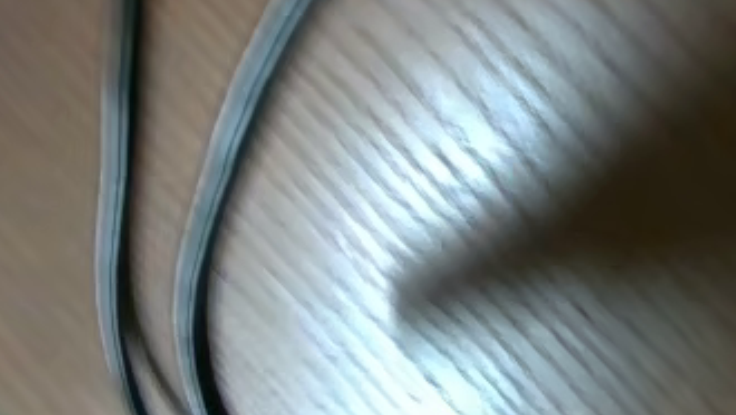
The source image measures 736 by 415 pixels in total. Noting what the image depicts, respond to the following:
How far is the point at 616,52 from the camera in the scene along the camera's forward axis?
8.7 cm

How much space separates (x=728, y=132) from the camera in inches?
3.24

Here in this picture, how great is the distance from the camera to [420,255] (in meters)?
0.111

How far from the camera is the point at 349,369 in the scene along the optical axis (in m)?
0.126

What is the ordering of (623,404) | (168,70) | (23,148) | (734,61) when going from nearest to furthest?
(734,61) → (623,404) → (168,70) → (23,148)

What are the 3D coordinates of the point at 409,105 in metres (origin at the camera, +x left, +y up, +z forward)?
(-0.006, 0.014, 0.105)

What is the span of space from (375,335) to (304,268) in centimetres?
1.7

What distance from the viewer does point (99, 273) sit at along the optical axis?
15.5cm

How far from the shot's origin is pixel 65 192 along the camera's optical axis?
5.97 inches

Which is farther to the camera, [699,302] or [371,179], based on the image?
[371,179]

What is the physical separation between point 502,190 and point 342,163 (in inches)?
1.04

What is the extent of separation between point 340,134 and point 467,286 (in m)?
0.030

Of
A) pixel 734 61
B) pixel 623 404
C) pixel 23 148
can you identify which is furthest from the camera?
pixel 23 148

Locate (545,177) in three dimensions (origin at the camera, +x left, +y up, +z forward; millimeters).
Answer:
(-24, 4, 96)

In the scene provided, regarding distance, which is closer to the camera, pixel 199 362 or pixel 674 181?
pixel 674 181

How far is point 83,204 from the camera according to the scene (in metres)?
0.150

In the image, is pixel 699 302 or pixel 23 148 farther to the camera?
pixel 23 148

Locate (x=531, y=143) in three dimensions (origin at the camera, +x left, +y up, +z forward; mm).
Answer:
(-22, 8, 96)

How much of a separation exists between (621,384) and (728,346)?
0.017 m

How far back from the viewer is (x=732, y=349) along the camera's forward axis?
0.089 metres

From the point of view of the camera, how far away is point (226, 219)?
0.131 m

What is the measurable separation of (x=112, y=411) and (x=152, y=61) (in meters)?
0.084
